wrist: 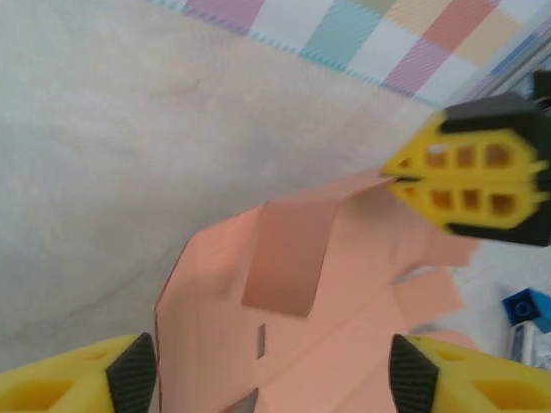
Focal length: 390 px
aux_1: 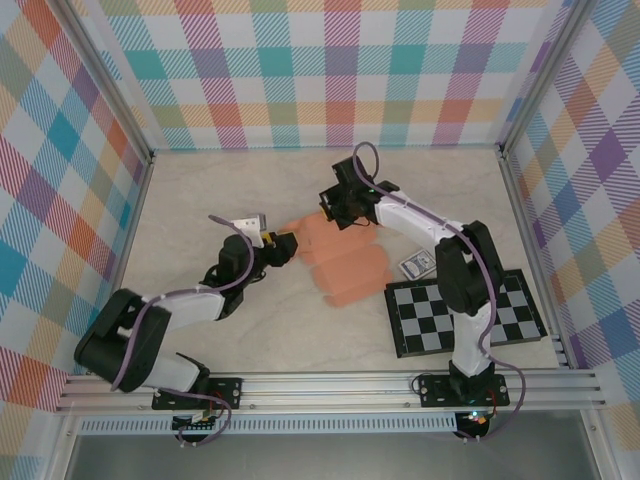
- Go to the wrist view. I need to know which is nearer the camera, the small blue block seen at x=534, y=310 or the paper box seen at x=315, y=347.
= paper box
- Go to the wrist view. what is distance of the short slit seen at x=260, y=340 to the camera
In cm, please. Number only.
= 19.8
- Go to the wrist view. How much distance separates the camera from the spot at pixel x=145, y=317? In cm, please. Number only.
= 20.4
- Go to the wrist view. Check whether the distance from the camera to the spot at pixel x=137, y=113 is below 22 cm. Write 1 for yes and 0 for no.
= 0
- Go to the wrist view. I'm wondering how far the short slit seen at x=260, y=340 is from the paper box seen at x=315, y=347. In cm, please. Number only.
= 5.9
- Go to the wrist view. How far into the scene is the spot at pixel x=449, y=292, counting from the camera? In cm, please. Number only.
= 31.0
